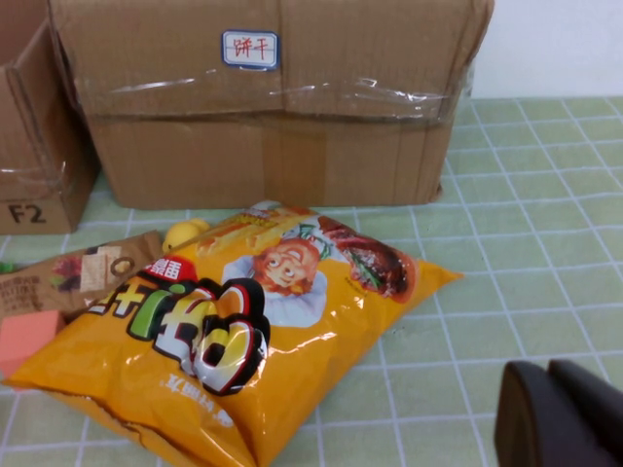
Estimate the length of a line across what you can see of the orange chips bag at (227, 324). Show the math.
True size ≈ 12.9 cm
Endpoints: (163, 259), (312, 409)
Size in the image = √((312 − 163)² + (409 − 259)²) = 211 px
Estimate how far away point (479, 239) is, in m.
0.498
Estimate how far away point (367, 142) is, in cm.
47.1
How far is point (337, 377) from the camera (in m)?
0.363
